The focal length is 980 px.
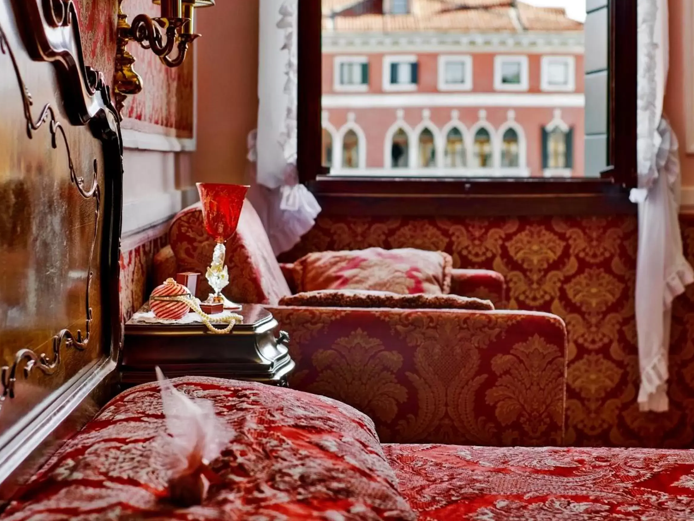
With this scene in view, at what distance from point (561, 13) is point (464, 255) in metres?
1.63

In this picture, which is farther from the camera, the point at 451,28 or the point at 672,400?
the point at 451,28

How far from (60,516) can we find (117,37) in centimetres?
155

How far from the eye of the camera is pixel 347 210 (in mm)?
4000

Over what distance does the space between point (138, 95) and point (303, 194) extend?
1.16m

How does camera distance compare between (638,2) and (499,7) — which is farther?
(499,7)

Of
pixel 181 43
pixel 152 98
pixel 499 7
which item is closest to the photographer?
pixel 181 43

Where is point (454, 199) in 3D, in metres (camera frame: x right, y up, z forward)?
(0.44, 0.25, 3.99)

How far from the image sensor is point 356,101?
5.50 meters

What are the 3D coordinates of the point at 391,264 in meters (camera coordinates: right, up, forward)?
(0.15, -0.01, 3.32)

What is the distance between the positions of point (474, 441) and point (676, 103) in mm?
2043

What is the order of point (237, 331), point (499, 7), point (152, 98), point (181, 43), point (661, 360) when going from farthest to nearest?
1. point (499, 7)
2. point (661, 360)
3. point (152, 98)
4. point (181, 43)
5. point (237, 331)

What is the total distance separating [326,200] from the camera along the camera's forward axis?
4.00 meters

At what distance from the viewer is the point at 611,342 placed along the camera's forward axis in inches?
158

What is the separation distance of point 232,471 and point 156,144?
210 cm

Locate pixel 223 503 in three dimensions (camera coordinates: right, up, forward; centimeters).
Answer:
(-12, -24, 95)

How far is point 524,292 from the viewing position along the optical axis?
4.01 metres

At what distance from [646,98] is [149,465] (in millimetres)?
3173

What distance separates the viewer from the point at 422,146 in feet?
19.2

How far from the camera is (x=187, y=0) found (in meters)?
2.52

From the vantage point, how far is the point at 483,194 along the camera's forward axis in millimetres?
3982

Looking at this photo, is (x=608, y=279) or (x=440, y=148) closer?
(x=608, y=279)

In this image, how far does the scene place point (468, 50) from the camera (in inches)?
212
